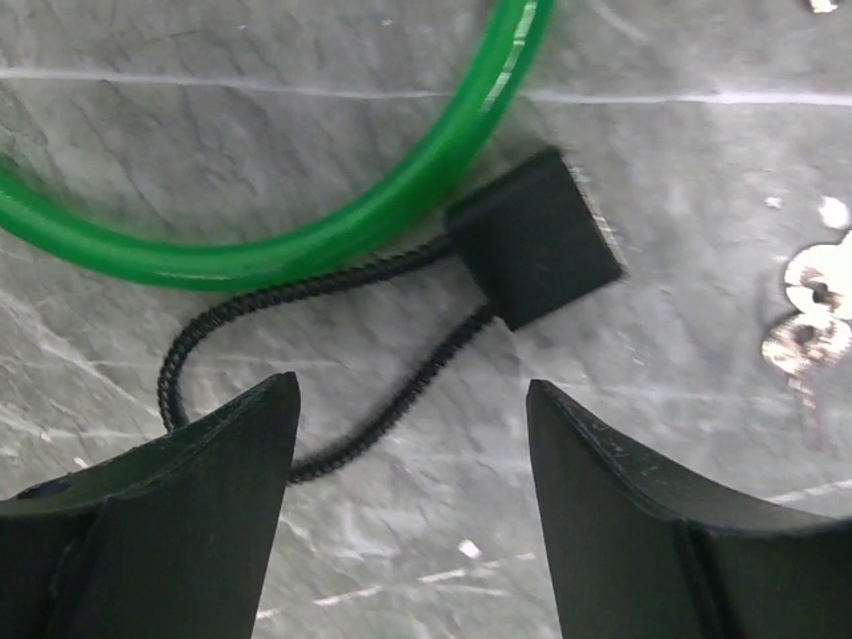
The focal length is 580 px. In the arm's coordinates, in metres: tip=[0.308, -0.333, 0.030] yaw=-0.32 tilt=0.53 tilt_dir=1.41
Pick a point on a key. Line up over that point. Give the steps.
Key: pixel (831, 280)
Where the gripper would land: (419, 367)
Offset right in the picture ~ 0.106 m
Offset up in the picture ~ 0.029 m
Picture right, in the arm's axes = (cos(yaw), sin(yaw)) = (cos(-0.32), sin(-0.32)) = (0.949, -0.315)
Picture up, in the arm's axes = (-sin(yaw), cos(yaw)) = (0.315, 0.949)
Move = offset right * picture right + offset up * picture up = 0.106 * (0.949, -0.315) + 0.029 * (0.315, 0.949) = (0.110, -0.006) m
New position = tip + move = (0.308, -0.333) + (0.110, -0.006) = (0.418, -0.339) m
Distance to move = sqrt(0.110**2 + (-0.006)**2) = 0.110 m
Lined up before moving (within 0.02 m)? 0.110 >= 0.02, so no
